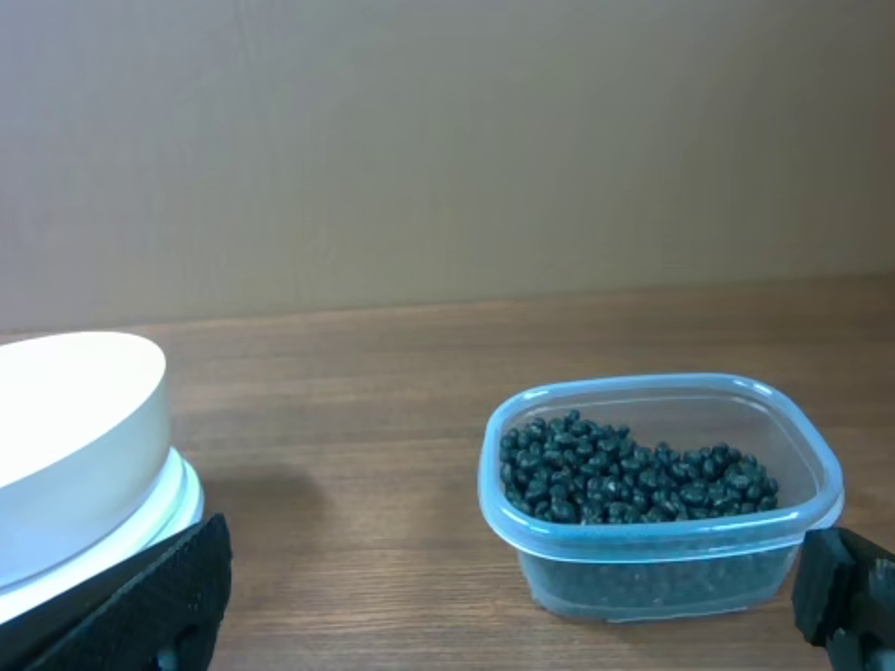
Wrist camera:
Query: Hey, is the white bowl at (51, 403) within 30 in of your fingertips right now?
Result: yes
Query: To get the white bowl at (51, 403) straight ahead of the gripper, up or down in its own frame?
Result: down
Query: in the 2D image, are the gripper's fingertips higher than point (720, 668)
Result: yes
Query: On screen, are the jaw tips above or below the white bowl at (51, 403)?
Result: below
